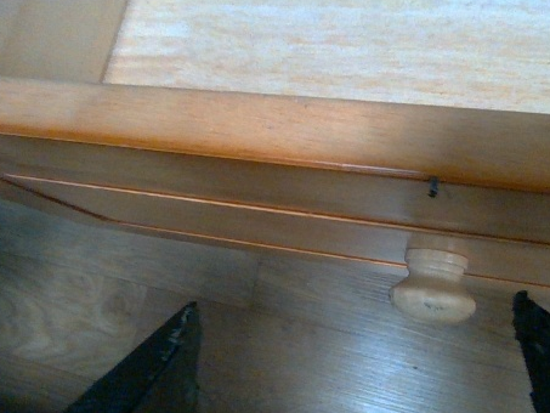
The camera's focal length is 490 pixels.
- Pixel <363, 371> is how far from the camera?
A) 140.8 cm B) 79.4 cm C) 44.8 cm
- C
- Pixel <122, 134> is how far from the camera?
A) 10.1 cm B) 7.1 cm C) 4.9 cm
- A
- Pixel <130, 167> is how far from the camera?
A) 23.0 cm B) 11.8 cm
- B
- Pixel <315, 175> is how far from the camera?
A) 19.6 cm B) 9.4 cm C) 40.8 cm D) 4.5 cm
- B
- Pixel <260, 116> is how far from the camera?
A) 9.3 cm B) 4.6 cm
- A
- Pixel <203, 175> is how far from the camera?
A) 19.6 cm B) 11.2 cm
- B
